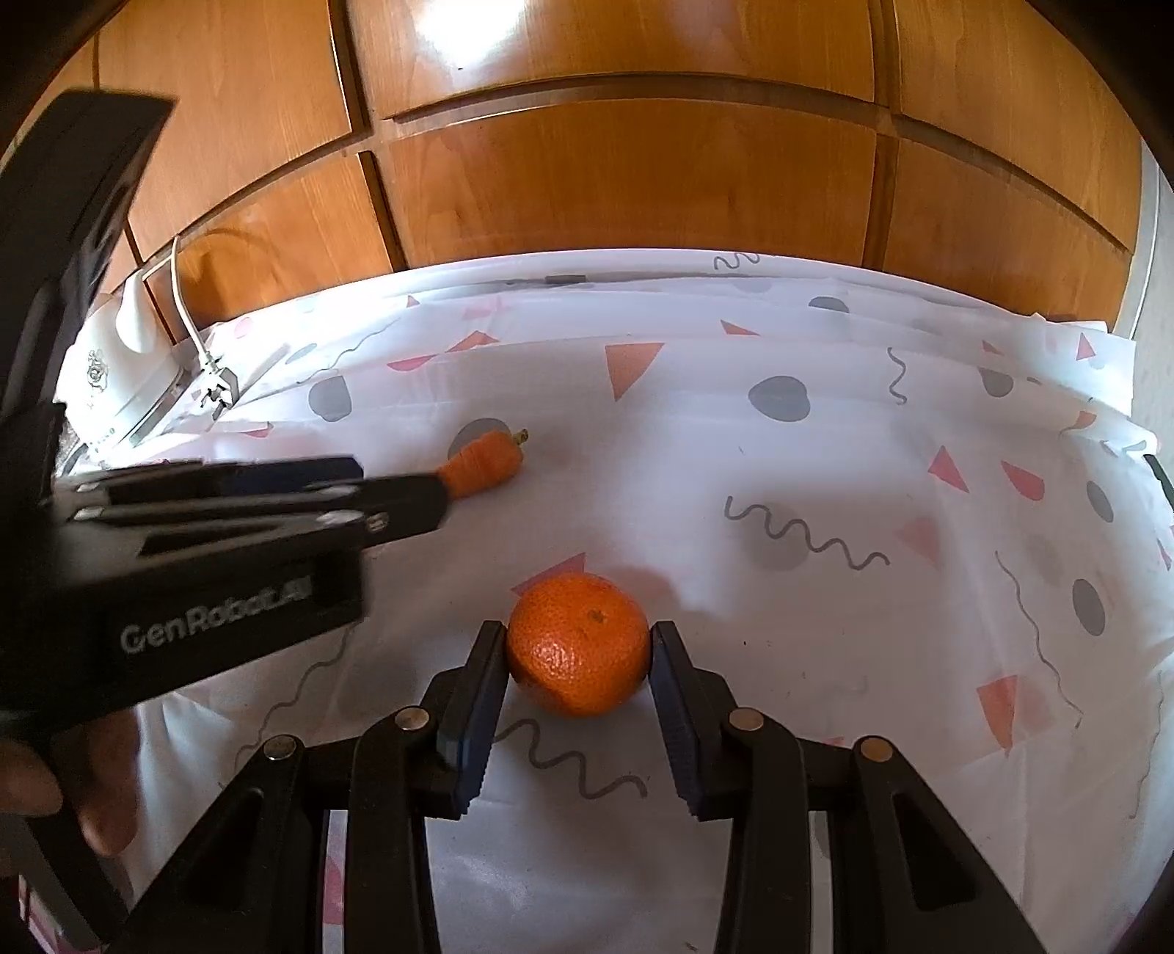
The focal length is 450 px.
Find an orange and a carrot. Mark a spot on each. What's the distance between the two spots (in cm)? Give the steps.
Orange: pixel (577, 641), depth ≈ 10.4 cm
Carrot: pixel (486, 461), depth ≈ 17.3 cm
Gap in the image plane ≈ 6.1 cm
Depth gap = 17.3 − 10.4 = 6.9 cm
Straight-line distance = √(gap in the image plane² + depth gap²) = √(6.1² + 6.9²) = 9.2 cm
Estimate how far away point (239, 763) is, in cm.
10.5
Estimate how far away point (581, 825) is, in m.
0.098
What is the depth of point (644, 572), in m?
0.150
